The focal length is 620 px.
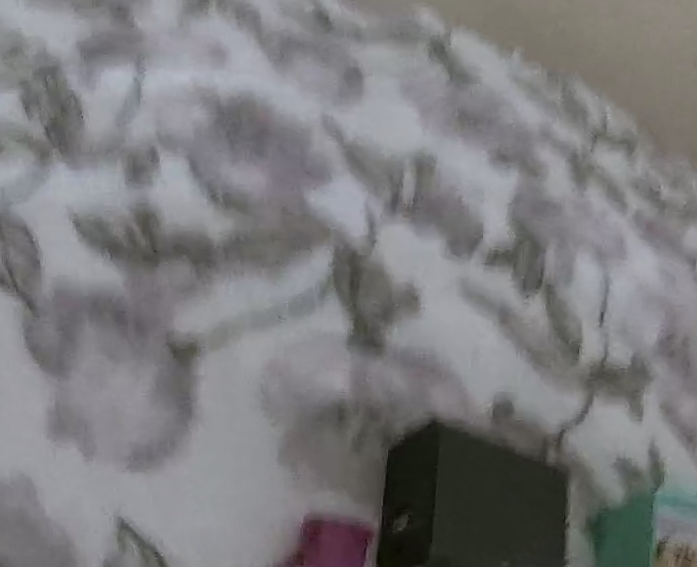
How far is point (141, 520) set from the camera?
0.481 ft

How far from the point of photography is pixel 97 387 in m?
0.164

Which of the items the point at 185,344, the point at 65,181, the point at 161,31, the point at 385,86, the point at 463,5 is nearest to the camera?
the point at 185,344

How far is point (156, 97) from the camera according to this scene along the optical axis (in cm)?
24.1

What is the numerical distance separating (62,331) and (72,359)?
10mm

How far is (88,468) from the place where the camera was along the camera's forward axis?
15.0 centimetres

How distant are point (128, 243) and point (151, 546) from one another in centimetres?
9.9

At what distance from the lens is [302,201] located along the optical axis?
0.748 ft

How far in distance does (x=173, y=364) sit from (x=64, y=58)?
162 mm

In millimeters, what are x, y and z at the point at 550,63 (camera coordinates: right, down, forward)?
(148, -164, 411)

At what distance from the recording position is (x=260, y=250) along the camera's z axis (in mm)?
209

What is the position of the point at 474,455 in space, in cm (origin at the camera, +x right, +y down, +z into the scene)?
(3.5, 4.5, 16.1)

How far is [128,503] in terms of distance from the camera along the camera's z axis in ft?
0.486

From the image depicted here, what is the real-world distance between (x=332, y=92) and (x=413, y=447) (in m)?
0.176

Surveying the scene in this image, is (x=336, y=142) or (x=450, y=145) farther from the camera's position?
(x=450, y=145)

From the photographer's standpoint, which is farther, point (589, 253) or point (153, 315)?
point (589, 253)

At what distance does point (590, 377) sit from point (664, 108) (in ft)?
0.974

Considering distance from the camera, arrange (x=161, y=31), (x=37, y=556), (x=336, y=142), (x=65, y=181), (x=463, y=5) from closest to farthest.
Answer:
(x=37, y=556)
(x=65, y=181)
(x=336, y=142)
(x=161, y=31)
(x=463, y=5)

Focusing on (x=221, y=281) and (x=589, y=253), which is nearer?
(x=221, y=281)

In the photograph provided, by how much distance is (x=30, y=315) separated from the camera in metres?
0.169

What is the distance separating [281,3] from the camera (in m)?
0.319

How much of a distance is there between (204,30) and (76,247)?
15.0cm

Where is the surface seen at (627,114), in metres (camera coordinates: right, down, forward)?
(0.215, -0.140, 0.429)
